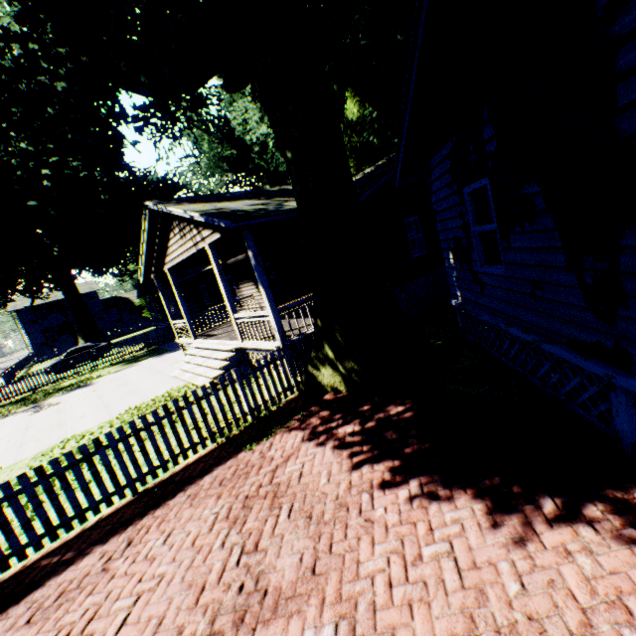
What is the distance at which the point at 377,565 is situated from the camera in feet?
10.5

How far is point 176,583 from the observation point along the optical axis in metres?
3.69

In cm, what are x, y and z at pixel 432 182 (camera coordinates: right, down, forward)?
(272, -321, 754)

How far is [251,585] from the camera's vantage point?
3395 mm

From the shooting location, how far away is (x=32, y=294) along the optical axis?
3797 cm

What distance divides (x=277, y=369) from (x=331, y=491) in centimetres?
363

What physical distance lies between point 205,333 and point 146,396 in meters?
5.23

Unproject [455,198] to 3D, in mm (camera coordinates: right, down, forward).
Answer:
(2795, -2431, 6457)

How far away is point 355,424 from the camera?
19.2ft

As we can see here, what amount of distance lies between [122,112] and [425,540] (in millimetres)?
8379

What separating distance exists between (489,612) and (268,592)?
2063 millimetres

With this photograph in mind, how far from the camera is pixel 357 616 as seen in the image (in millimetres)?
2826

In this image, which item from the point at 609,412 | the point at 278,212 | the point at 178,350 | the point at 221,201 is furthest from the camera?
the point at 178,350

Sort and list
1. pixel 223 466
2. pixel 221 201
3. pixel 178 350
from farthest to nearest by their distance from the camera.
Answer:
pixel 178 350 > pixel 221 201 > pixel 223 466

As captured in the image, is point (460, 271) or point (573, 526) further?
point (460, 271)

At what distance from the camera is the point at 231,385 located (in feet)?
22.6

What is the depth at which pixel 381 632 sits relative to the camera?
2660mm

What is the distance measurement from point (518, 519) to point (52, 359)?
54.6 meters

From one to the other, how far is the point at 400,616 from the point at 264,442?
3861 millimetres

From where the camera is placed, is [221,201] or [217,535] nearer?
[217,535]

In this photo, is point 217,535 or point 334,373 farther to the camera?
point 334,373

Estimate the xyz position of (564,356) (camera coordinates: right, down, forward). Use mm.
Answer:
(3176, 492, 4090)

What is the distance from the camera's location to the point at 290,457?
545 cm
